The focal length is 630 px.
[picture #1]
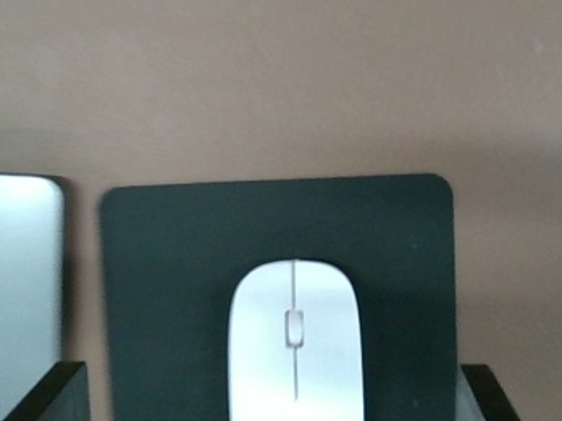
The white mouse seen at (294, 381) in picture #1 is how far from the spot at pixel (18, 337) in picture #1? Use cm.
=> 13
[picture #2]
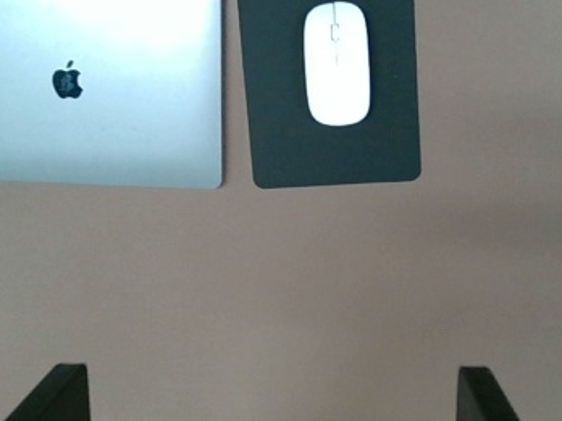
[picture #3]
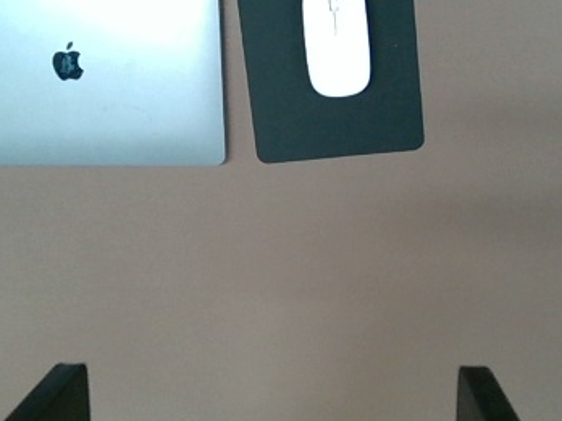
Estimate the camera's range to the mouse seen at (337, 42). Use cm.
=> 57
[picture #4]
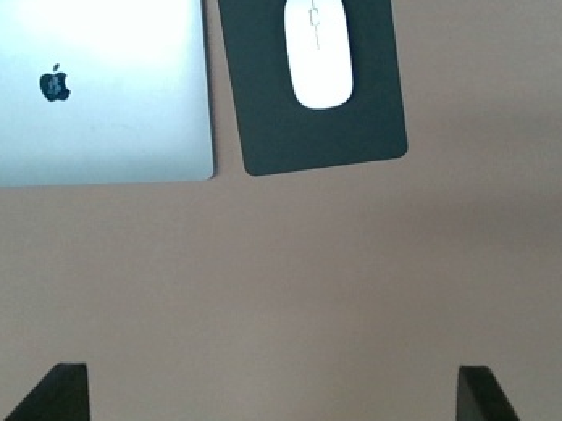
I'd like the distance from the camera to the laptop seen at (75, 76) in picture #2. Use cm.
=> 60
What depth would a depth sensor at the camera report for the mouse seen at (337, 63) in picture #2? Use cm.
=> 57
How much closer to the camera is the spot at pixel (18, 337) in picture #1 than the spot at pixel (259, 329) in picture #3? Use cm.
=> 38
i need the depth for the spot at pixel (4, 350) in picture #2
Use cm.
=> 70
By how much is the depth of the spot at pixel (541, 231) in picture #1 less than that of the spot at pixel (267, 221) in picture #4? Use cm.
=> 36
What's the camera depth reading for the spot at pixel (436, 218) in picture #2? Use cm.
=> 61
